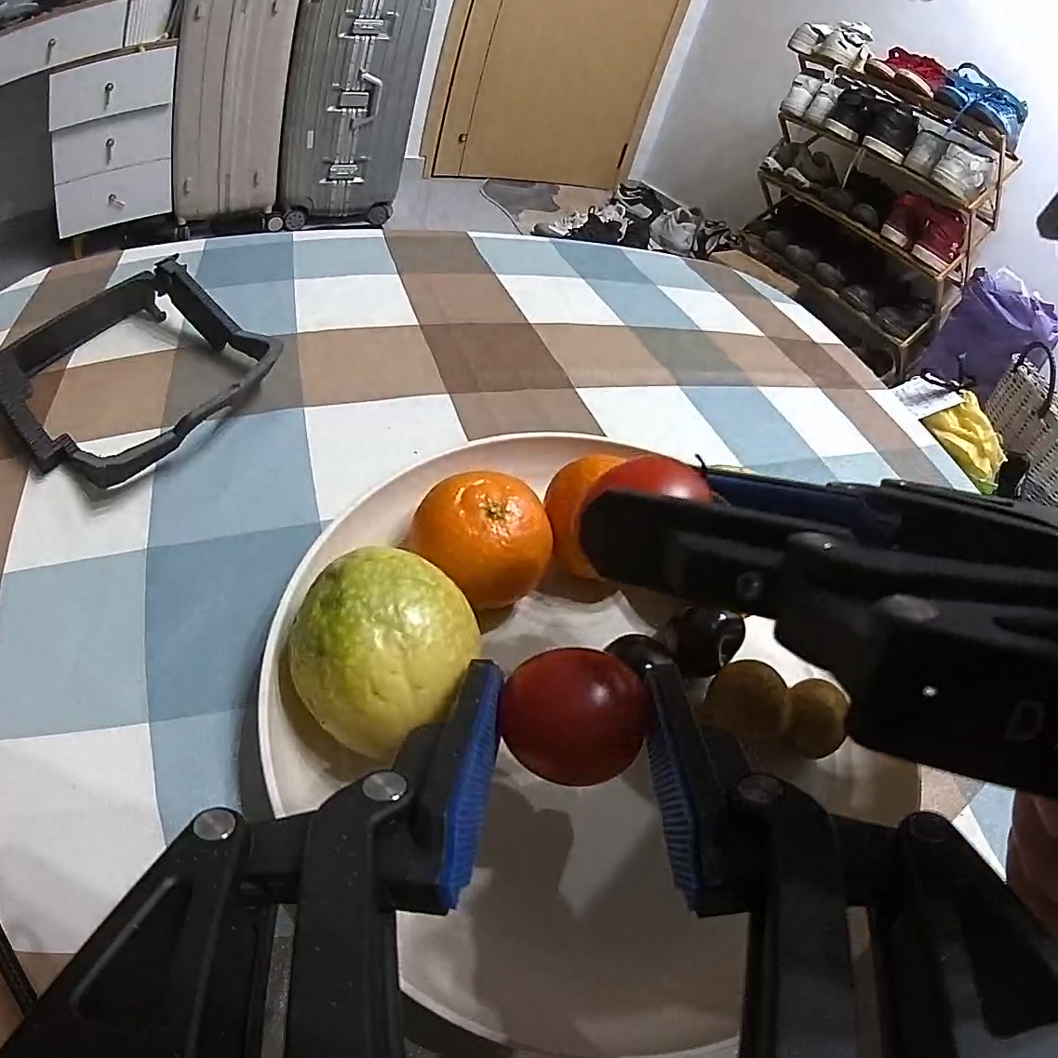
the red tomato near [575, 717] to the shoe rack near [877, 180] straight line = 169.4 cm
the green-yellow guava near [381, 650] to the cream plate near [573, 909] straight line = 8.3 cm
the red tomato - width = 3.0 cm
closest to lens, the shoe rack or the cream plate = The cream plate
